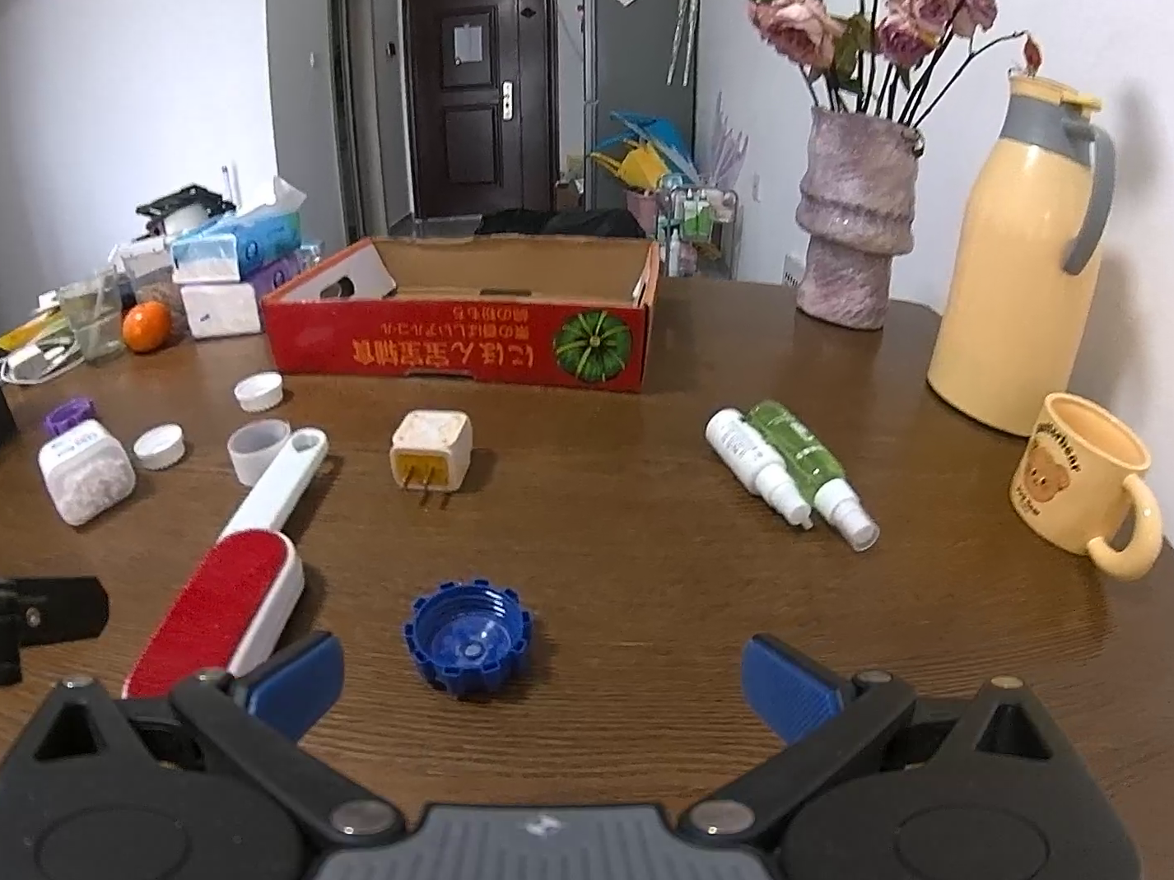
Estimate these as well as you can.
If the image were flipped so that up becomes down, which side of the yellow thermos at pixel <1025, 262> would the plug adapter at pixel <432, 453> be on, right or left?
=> left
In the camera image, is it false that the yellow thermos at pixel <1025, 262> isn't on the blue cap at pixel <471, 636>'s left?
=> no
